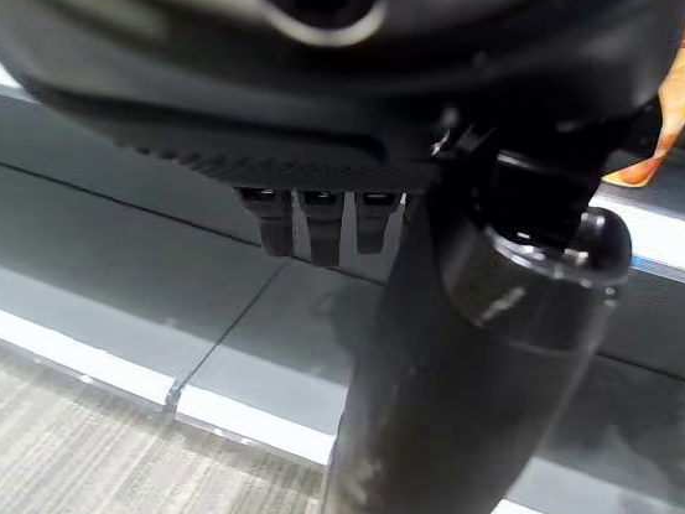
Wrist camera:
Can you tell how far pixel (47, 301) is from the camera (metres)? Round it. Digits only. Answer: 0.58
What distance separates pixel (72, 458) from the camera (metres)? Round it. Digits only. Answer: 0.55
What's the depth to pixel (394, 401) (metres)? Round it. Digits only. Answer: 0.06
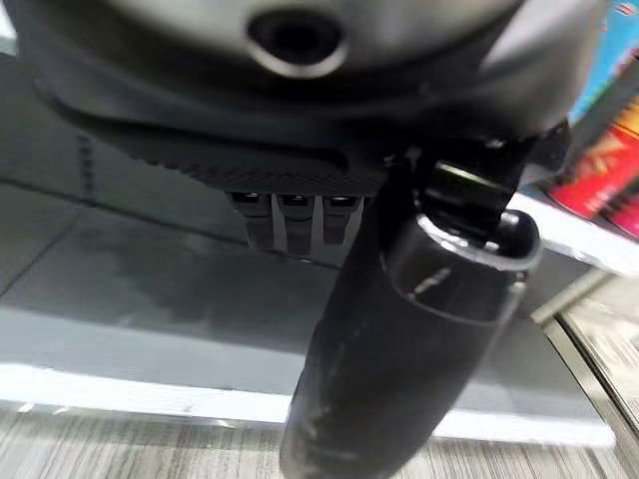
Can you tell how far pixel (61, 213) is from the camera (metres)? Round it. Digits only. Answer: 0.49
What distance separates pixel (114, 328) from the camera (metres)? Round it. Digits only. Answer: 0.40
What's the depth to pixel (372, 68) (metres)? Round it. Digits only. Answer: 0.04
